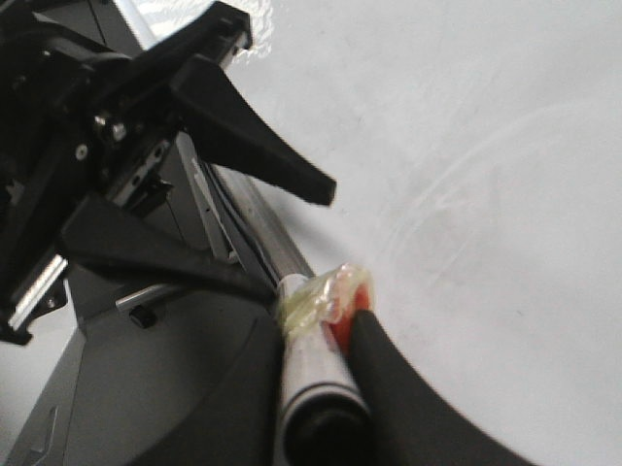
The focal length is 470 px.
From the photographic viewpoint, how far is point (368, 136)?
280 millimetres

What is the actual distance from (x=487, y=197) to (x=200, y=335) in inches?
47.33

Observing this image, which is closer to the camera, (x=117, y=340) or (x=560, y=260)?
(x=560, y=260)

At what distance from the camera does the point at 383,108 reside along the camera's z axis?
278 mm

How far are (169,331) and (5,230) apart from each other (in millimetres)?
1251

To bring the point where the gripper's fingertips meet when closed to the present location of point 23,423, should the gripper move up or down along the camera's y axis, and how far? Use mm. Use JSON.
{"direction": "down", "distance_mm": 130}

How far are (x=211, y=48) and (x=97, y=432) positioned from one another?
1313 mm

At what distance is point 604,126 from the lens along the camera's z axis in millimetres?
199

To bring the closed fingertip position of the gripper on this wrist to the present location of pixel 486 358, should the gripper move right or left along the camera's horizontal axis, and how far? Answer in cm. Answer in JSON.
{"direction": "right", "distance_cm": 7.3}

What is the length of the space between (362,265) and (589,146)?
0.121 metres

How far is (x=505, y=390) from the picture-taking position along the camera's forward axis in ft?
0.645

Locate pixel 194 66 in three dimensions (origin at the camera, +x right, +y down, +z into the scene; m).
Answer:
(-0.049, -0.063, 0.194)

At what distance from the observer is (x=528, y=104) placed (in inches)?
8.73

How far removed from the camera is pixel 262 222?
31.9cm

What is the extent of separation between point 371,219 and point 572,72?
0.117m

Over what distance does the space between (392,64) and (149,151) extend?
15.6 centimetres

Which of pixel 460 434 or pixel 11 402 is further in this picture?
pixel 11 402

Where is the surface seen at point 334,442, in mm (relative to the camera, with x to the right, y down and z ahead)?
(3, 36, 78)

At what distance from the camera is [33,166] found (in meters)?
0.168

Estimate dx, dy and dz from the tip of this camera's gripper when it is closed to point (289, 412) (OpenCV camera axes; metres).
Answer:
(-0.005, -0.001, -0.039)

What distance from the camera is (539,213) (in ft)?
0.675

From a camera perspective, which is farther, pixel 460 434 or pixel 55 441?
pixel 55 441

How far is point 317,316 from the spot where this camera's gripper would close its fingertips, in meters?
0.014

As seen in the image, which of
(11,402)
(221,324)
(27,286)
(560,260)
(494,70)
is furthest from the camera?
(221,324)

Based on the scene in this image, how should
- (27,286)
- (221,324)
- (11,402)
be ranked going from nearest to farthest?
(27,286), (11,402), (221,324)

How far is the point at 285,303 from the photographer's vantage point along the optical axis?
0.391ft

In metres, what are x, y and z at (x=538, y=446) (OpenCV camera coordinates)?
(0.086, 0.086, 0.184)
